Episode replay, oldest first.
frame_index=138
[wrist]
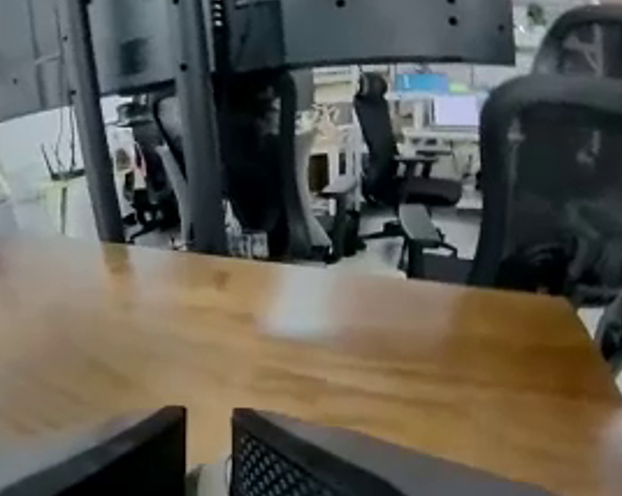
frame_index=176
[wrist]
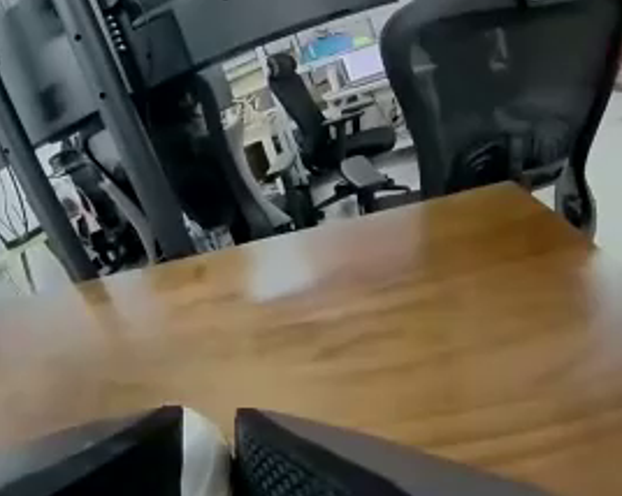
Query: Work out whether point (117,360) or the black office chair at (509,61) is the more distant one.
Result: The black office chair at (509,61), I'd say.
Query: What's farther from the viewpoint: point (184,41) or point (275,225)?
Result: That's point (275,225).
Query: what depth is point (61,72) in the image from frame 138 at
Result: Looks like 52.2 cm.
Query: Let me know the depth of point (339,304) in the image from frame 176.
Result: Estimated at 28.3 cm.
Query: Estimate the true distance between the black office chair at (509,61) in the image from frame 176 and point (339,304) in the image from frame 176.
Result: Straight line: 50.2 cm.
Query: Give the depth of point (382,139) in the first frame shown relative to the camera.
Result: Depth: 215.1 cm.
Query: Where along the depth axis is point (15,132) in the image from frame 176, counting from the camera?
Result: Roughly 39.7 cm from the viewpoint.
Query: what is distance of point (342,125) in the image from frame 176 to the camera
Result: About 214.0 cm.
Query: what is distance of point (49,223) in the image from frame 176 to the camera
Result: Looks like 45.6 cm.
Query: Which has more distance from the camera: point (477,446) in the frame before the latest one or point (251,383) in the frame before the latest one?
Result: Point (251,383) in the frame before the latest one is further away.
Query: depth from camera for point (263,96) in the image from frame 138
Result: Looks like 91.3 cm.
